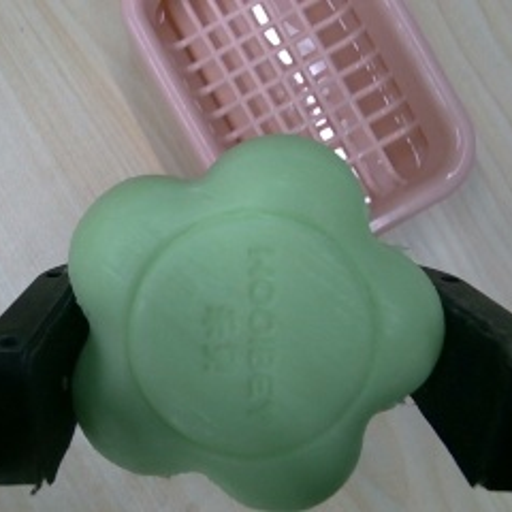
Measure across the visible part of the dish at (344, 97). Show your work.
Physical size ≈ 9.6 cm
Opposite edges: (178, 115), (466, 115)
Size in the image = 466 - 178 = 288 px
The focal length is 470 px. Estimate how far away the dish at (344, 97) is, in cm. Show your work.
Distance from the camera = focal length * physical size / size in the image = 470 * 9.6 / 288 = 15.7 cm
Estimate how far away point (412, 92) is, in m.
0.16
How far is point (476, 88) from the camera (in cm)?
18.3
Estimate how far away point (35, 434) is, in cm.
6.7
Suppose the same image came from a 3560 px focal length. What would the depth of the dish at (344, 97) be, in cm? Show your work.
Distance from the camera = focal length * physical size / size in the image = 3560 * 9.6 / 288 = 118.7 cm
